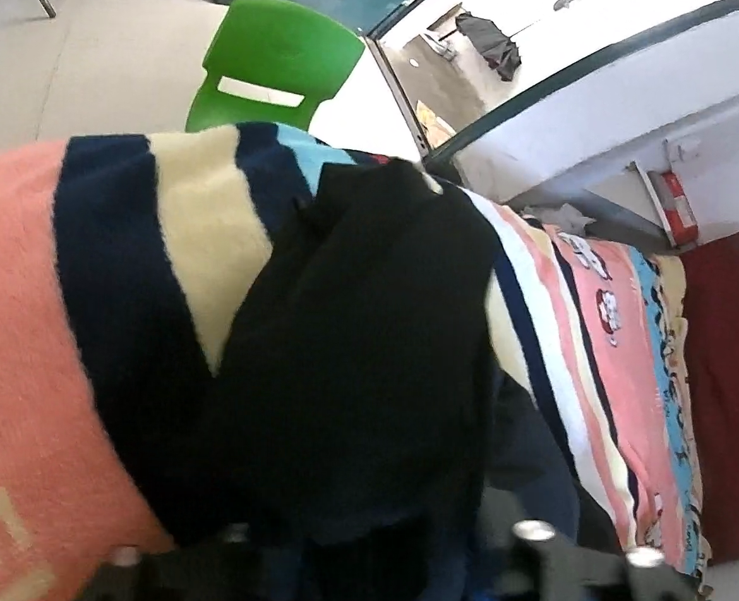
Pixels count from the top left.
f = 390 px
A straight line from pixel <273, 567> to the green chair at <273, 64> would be 645 mm long.
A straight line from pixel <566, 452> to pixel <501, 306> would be 141 mm long.
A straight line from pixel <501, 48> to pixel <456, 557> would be 2358 mm long.
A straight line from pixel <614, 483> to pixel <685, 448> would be 1026 mm long.
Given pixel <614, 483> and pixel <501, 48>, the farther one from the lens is pixel <501, 48>.
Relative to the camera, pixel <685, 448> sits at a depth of 922 mm.
